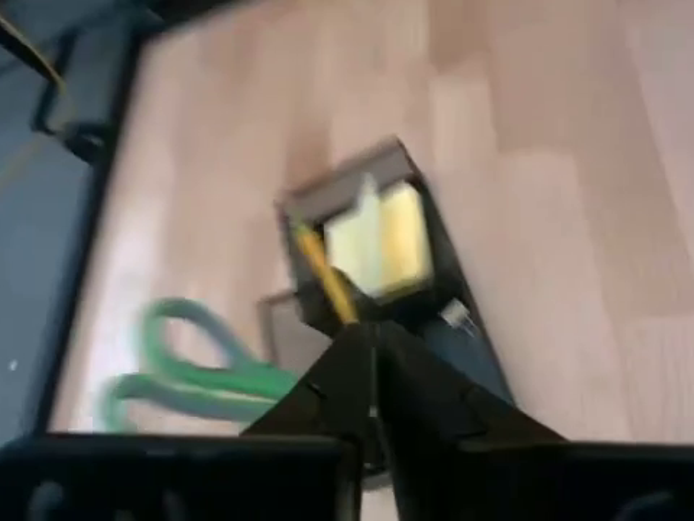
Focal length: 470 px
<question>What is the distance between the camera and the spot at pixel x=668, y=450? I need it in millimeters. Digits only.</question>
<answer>35</answer>
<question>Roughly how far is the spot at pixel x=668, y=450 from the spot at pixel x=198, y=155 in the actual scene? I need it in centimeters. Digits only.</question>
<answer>50.5</answer>
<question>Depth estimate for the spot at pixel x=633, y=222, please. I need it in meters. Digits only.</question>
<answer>0.288</answer>
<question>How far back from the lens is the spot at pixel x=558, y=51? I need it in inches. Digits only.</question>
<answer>13.9</answer>
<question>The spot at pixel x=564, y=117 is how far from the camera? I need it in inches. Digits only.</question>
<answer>13.1</answer>
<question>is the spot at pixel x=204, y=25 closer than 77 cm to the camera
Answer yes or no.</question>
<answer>yes</answer>
